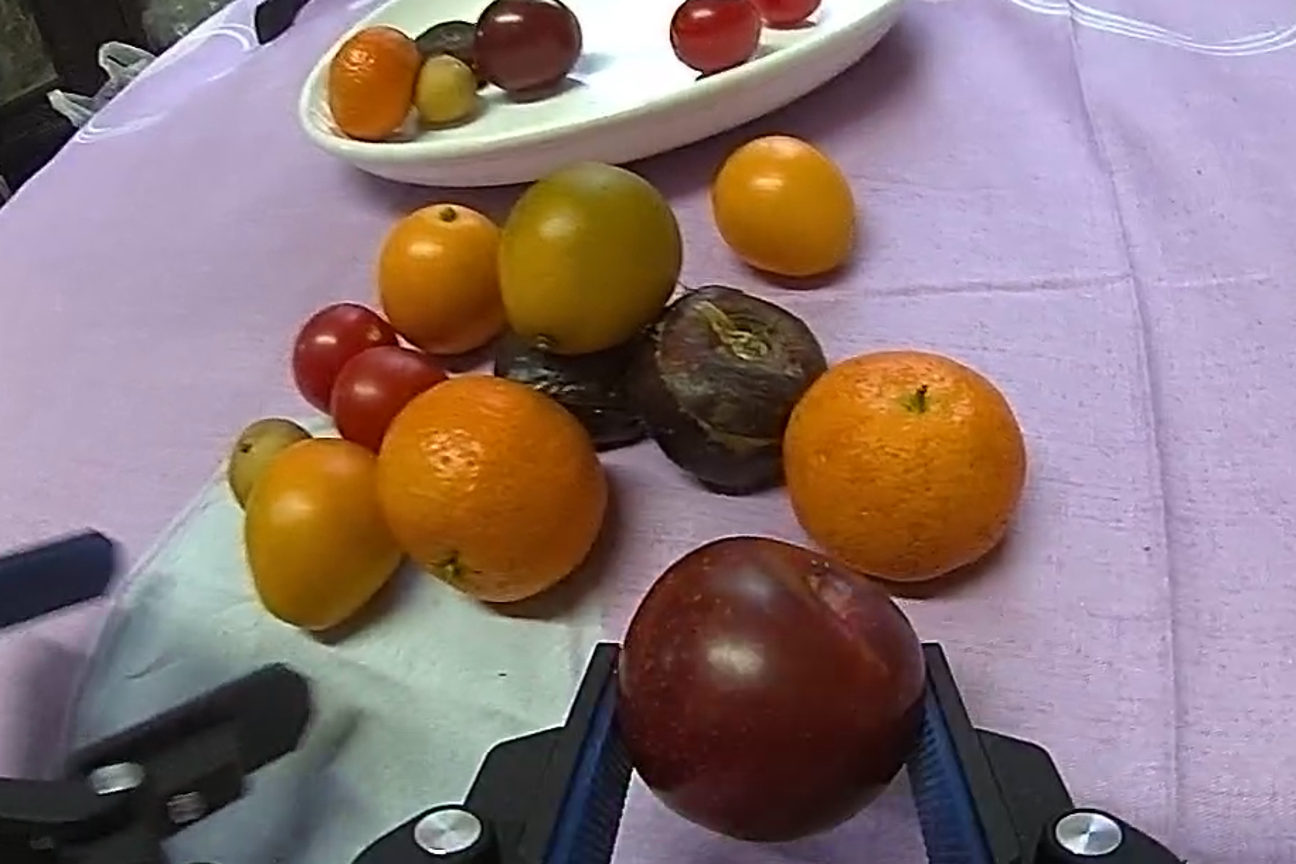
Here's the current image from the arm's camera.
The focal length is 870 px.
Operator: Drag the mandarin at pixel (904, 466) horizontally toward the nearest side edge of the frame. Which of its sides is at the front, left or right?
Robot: right
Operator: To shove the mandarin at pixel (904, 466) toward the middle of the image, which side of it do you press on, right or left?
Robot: right
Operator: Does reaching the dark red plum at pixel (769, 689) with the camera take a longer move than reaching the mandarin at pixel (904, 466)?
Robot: no
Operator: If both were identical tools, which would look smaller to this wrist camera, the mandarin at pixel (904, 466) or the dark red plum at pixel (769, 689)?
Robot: the mandarin
